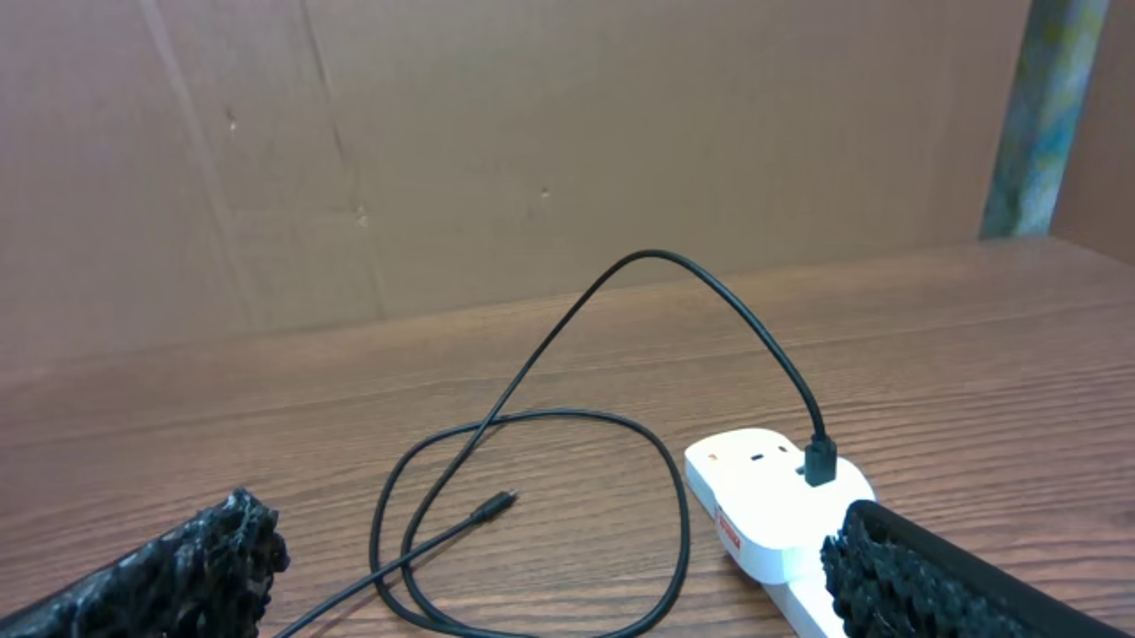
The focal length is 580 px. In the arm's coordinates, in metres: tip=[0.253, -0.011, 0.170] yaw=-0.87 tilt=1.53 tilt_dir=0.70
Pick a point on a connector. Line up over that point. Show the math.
Connector: at (821, 458)
Where the gripper would land: below the image
Offset right in the image ≈ 0.104 m
Offset up in the image ≈ 0.132 m
Image right, in the arm's axes = (cos(yaw), sin(yaw)) = (cos(-0.87), sin(-0.87)) = (0.645, -0.764)
Image up, in the arm's axes = (-sin(yaw), cos(yaw)) = (0.764, 0.645)
Move = offset right × image right + offset up × image up = 0.104 × (0.645, -0.764) + 0.132 × (0.764, 0.645) = (0.168, 0.006) m
Target = tip + move = (0.253, -0.011) + (0.168, 0.006) = (0.421, -0.005) m
Distance to move = √(0.168² + 0.006²) = 0.168 m
Already lined up (within 0.02 m)? 0.168 ≥ 0.02, so no
